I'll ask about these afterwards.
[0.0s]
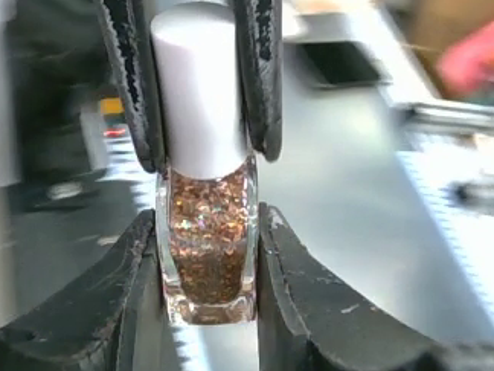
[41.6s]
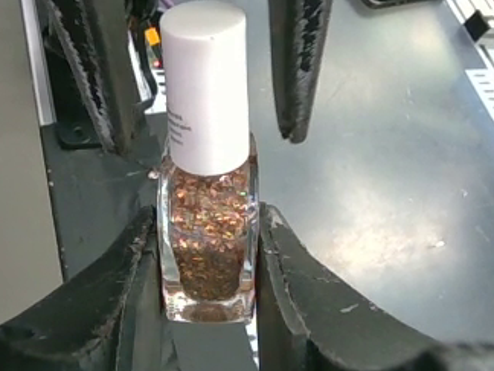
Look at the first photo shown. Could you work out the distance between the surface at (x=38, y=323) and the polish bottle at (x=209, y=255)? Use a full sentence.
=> The straight-line distance between the surface at (x=38, y=323) and the polish bottle at (x=209, y=255) is 44 mm.
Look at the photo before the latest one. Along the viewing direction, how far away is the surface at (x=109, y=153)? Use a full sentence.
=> The surface at (x=109, y=153) sits 505 mm from the camera.
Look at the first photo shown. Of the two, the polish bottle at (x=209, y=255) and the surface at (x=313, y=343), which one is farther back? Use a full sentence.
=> For the polish bottle at (x=209, y=255) versus the surface at (x=313, y=343), the deeper object is the polish bottle at (x=209, y=255).
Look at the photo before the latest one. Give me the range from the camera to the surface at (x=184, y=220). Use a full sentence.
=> The z-distance from the camera to the surface at (x=184, y=220) is 116 mm.
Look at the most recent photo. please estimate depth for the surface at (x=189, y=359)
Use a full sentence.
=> The z-distance from the camera to the surface at (x=189, y=359) is 388 mm.
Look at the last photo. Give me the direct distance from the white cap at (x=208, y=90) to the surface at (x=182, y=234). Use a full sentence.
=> Between the white cap at (x=208, y=90) and the surface at (x=182, y=234), the distance is 29 mm.
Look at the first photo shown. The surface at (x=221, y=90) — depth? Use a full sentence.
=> The range from the camera to the surface at (x=221, y=90) is 104 mm.
